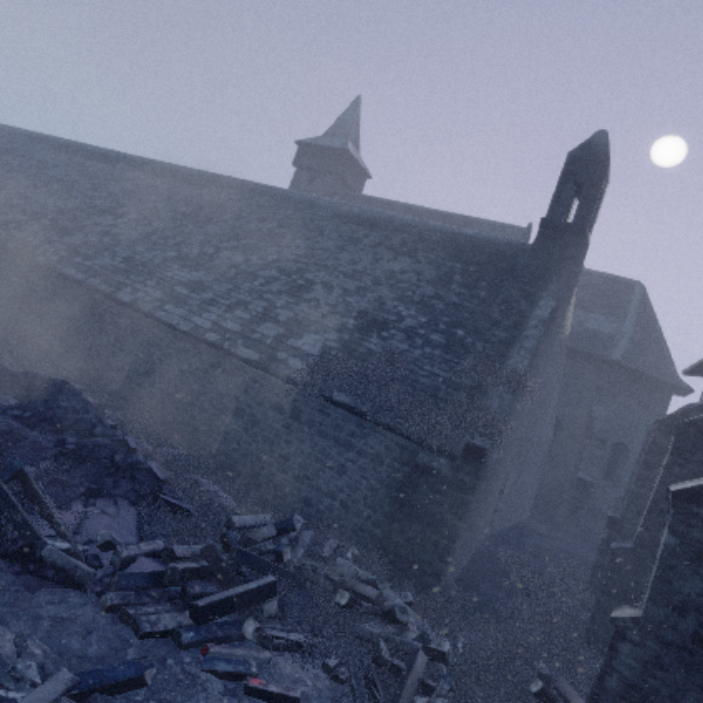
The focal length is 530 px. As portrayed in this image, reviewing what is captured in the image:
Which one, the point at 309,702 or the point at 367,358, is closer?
the point at 309,702

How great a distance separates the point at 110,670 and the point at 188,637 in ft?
4.01

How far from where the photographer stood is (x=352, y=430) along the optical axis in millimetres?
12190

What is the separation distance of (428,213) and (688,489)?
26909 mm

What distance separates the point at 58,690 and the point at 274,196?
1894cm

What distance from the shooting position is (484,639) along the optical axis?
9902 millimetres

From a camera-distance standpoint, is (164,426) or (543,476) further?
(543,476)

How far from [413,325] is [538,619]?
6882mm

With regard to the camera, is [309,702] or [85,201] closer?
[309,702]

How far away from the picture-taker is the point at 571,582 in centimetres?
1529

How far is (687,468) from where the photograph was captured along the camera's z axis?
11218 millimetres

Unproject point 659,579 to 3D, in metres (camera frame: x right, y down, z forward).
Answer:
(3.96, 2.88, 7.56)

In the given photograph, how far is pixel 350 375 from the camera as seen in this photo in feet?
40.9

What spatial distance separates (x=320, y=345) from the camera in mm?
13721

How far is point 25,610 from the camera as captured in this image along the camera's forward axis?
6.34 meters

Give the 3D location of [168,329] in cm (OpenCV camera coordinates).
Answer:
(-527, -70, 1492)

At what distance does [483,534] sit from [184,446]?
29.3ft

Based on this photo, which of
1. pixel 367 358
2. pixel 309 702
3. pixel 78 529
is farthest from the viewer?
pixel 367 358

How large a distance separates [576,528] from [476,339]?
13269 millimetres

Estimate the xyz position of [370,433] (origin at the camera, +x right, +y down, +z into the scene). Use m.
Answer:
(0.39, 1.72, 12.00)

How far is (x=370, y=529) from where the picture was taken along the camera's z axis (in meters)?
11.8

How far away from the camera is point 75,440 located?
10.2 metres

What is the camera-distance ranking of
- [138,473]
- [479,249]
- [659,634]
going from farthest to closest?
[479,249] → [138,473] → [659,634]
